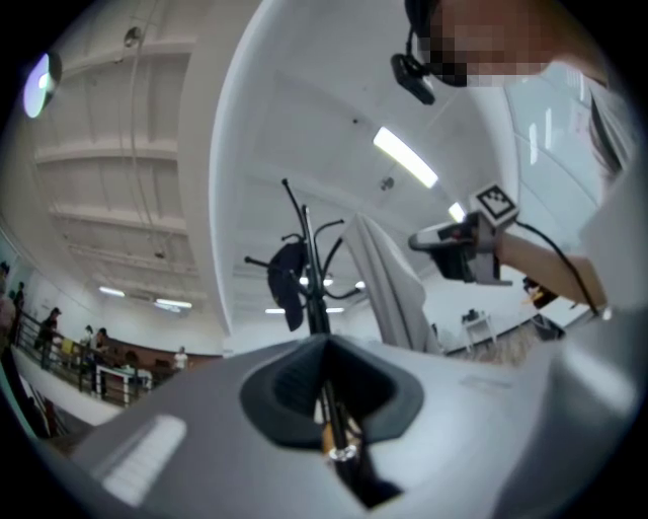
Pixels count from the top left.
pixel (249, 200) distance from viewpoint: 8 ft.
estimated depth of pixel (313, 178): 8 ft.
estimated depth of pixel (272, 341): 17 ft.
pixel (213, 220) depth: 3 ft.
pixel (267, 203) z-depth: 9 ft.
